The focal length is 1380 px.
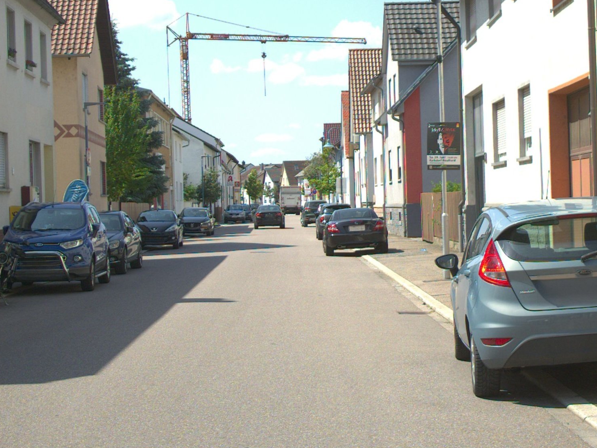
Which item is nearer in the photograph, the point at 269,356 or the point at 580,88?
the point at 269,356

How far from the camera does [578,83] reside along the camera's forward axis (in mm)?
21418

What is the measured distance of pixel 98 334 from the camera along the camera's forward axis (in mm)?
16218

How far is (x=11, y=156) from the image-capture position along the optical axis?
3271 centimetres

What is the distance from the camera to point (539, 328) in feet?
32.7

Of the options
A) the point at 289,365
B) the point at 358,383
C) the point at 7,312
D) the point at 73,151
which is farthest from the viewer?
the point at 73,151

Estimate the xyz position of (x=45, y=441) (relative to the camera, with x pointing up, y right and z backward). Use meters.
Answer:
(-1.39, -1.62, -8.85)

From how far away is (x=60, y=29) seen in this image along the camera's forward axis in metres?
39.6

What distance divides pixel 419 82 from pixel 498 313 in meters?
43.9

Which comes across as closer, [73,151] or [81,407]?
[81,407]

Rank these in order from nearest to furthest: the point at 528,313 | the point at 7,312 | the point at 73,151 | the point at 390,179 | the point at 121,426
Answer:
the point at 121,426
the point at 528,313
the point at 7,312
the point at 73,151
the point at 390,179

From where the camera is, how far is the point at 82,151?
1775 inches

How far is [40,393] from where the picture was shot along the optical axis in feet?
36.6

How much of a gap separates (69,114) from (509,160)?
63.0ft

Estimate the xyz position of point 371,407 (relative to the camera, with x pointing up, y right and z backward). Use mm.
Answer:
(-1354, 538, -10216)

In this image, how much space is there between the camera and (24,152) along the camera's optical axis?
3372 centimetres

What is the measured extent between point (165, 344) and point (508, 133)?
1689cm

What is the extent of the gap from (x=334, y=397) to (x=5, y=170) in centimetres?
2207

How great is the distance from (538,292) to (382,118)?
6287cm

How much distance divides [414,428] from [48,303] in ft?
46.1

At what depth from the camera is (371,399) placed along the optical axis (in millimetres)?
10665

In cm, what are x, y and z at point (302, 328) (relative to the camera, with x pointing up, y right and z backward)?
(-126, 5, -1668)

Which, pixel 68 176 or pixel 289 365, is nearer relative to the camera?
pixel 289 365
